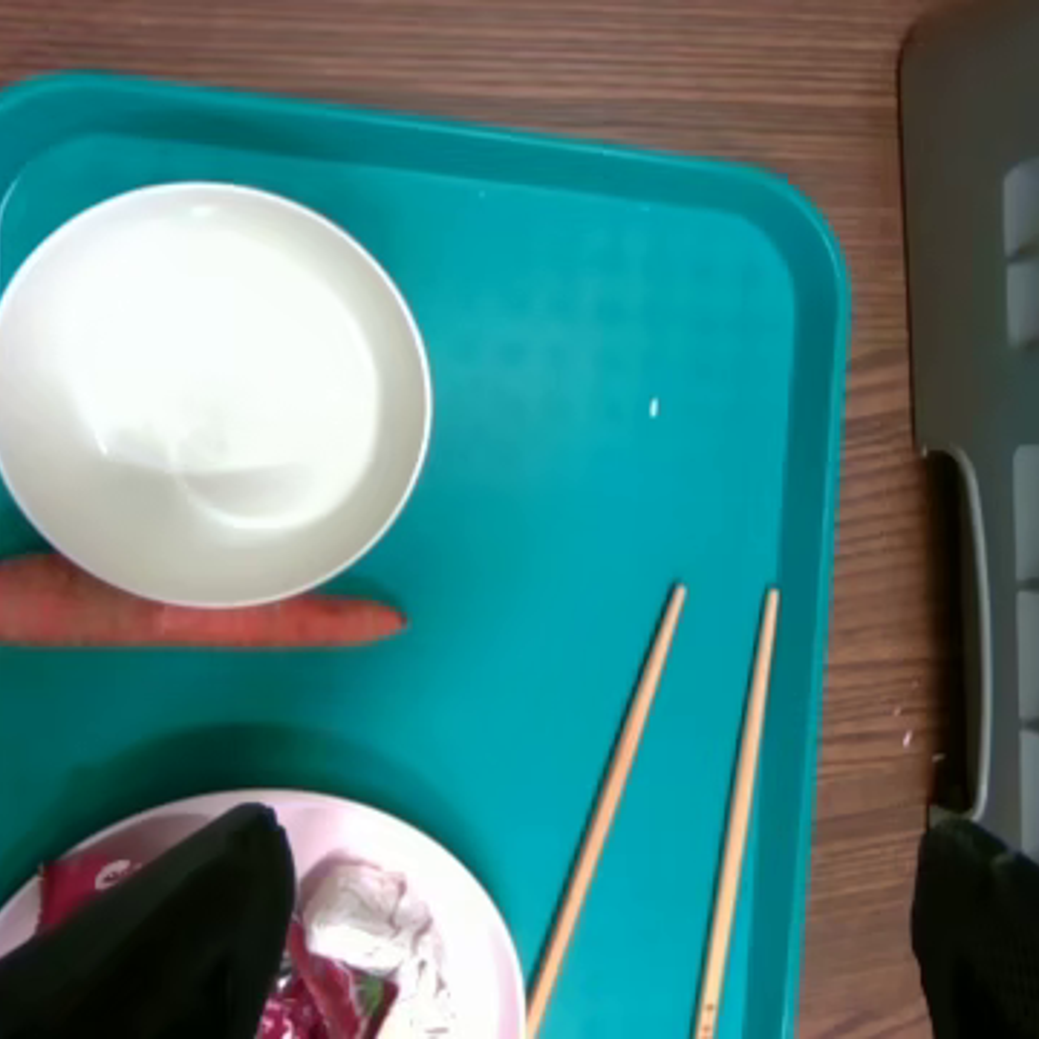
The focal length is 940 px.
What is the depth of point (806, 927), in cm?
39.2
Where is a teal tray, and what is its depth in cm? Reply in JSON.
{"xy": [619, 275], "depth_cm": 34.1}
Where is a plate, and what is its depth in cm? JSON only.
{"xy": [336, 826], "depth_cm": 31.4}
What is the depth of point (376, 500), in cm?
29.6
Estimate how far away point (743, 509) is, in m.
0.362
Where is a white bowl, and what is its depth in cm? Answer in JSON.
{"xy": [209, 370], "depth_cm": 29.7}
